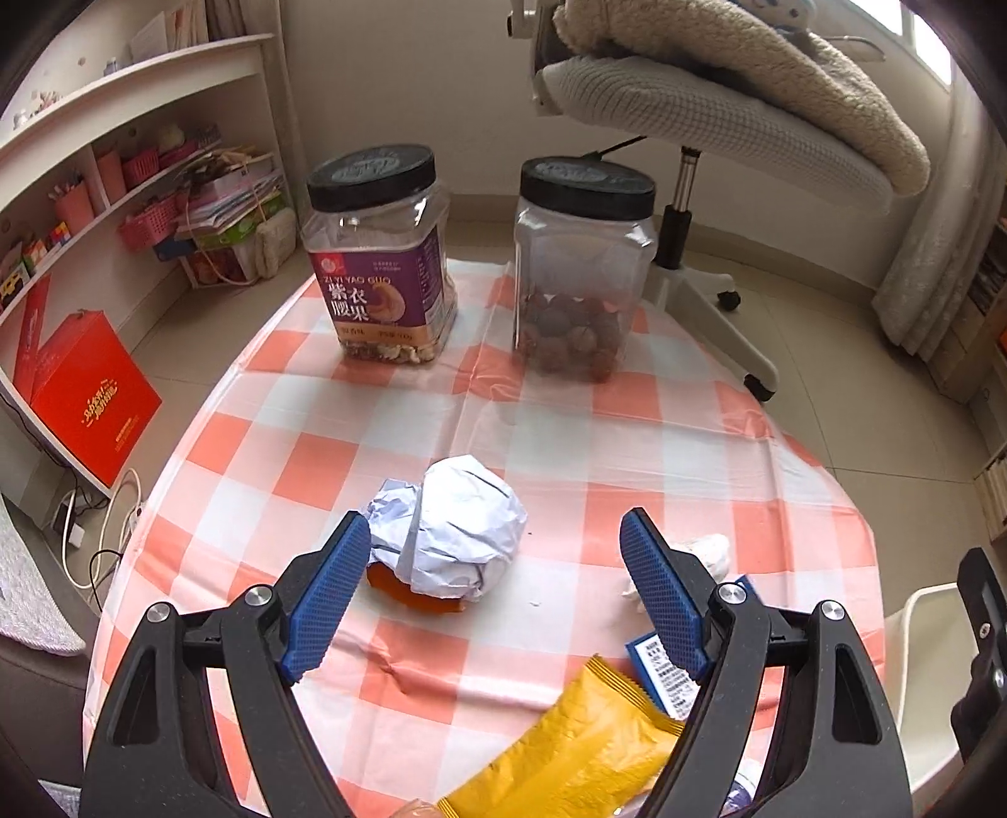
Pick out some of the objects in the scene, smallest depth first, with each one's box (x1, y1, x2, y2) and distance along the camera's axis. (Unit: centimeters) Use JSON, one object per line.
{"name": "crumpled white paper", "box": [364, 455, 527, 601], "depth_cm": 16.1}
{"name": "crumpled white tissue", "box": [622, 534, 730, 600], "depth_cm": 19.3}
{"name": "plastic jar", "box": [514, 157, 657, 382], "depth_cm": 21.9}
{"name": "plastic jar", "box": [302, 145, 457, 364], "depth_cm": 22.7}

